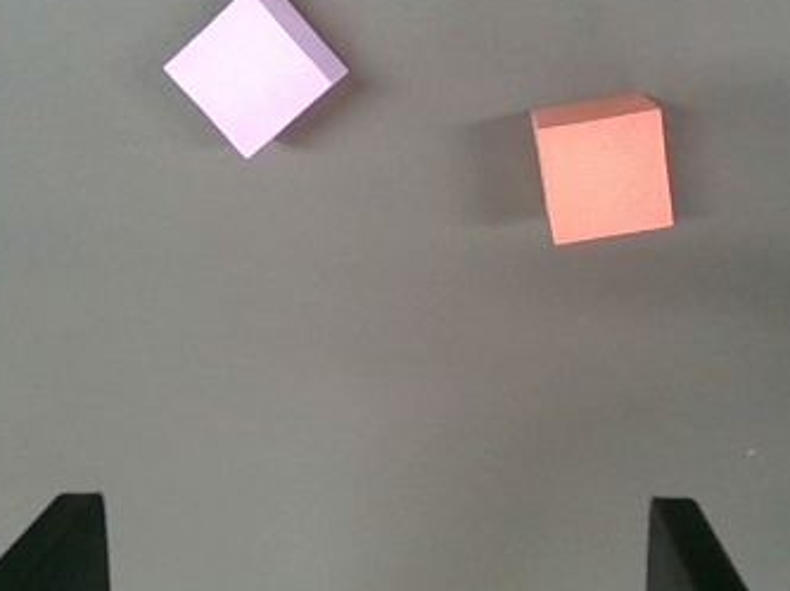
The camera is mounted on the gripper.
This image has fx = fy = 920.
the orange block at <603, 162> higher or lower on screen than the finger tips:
higher
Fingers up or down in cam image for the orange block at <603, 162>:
up
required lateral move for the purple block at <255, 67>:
left
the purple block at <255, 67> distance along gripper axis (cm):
30.0
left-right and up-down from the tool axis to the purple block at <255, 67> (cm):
7.9 to the left, 10.3 up
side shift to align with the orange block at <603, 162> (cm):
9.3 to the right
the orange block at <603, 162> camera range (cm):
45.3
